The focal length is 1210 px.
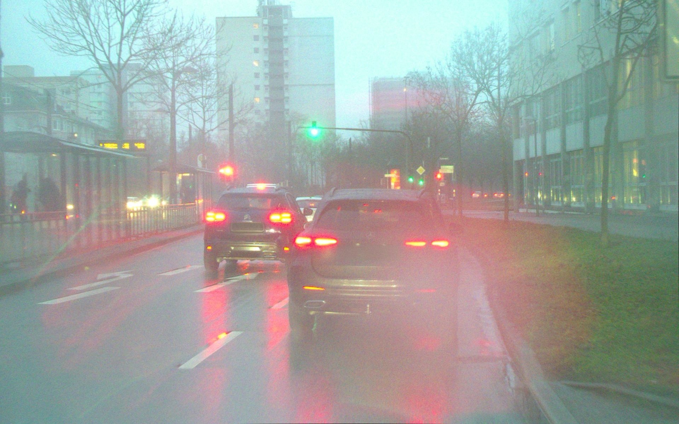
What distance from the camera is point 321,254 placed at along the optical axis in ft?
40.4

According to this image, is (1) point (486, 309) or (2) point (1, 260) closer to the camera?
(1) point (486, 309)

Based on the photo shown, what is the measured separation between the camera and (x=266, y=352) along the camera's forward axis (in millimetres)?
12222

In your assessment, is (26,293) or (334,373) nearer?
(334,373)

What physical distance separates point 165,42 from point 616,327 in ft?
81.1

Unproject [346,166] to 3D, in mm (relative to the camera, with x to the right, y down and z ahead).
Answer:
(94, -415, 12312)

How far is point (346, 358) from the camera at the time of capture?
12197mm

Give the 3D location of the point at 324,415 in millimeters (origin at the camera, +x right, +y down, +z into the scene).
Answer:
(-128, 2074, 12175)

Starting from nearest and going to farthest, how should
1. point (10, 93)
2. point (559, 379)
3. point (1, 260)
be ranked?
1. point (559, 379)
2. point (1, 260)
3. point (10, 93)

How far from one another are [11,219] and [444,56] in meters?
15.3

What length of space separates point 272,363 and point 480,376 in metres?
2.12

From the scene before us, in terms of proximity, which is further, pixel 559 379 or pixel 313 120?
pixel 313 120

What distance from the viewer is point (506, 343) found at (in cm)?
1040

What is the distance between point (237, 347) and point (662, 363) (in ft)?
13.8

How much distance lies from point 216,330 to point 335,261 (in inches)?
54.9

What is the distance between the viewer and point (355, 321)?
12342mm

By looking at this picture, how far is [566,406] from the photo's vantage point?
33.0 ft

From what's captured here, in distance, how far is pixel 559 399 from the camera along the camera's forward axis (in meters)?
9.75

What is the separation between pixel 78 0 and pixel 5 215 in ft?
49.0

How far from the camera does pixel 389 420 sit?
12.1 metres

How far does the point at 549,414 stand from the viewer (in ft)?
33.3

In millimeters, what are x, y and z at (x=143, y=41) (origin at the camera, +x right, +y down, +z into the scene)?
(-5976, -5079, 37358)

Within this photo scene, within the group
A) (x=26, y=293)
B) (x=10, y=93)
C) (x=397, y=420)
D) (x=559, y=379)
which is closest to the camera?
(x=559, y=379)
